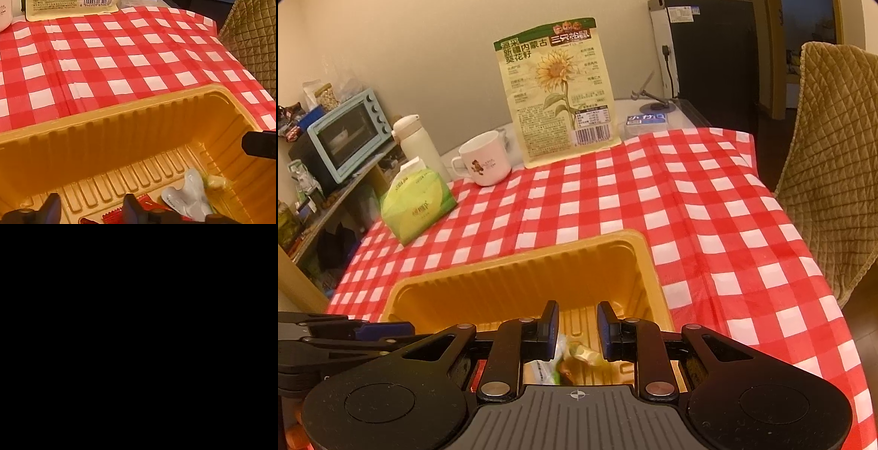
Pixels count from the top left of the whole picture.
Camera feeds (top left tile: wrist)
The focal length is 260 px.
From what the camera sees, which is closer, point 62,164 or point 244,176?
point 62,164

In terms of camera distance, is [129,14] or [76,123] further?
[129,14]

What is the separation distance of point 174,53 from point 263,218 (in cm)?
30.2

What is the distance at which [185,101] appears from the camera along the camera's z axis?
26.8cm

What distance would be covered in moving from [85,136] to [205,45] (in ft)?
1.231

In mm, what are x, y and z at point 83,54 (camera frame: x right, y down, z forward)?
(-80, -88, 387)

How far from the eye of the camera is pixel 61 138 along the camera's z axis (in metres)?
0.204

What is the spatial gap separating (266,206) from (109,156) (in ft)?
0.590

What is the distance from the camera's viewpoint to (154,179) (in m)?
0.265

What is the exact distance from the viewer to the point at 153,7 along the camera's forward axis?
551mm

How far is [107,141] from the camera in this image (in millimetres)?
234

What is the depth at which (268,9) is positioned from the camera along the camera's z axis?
759 mm

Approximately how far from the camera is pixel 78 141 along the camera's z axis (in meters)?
0.215

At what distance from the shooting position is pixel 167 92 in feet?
1.225

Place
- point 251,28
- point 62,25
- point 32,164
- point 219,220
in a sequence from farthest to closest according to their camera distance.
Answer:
point 251,28, point 62,25, point 32,164, point 219,220

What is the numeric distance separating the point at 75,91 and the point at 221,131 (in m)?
0.185

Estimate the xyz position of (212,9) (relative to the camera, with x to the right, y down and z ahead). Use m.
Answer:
(0.959, -1.270, 2.993)
